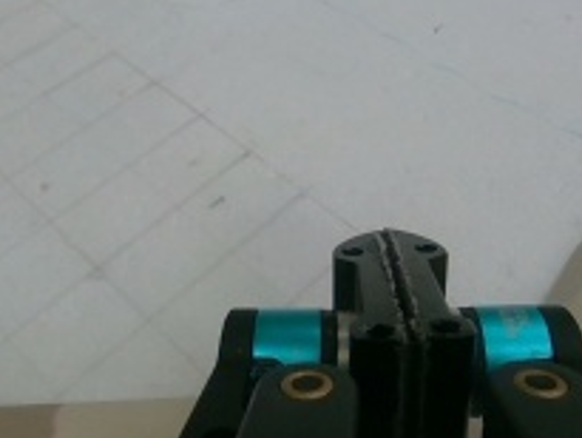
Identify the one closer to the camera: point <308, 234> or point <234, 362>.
point <234, 362>
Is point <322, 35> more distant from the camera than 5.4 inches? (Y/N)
Y
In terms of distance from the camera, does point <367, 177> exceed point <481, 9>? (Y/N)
N
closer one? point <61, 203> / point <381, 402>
point <381, 402>
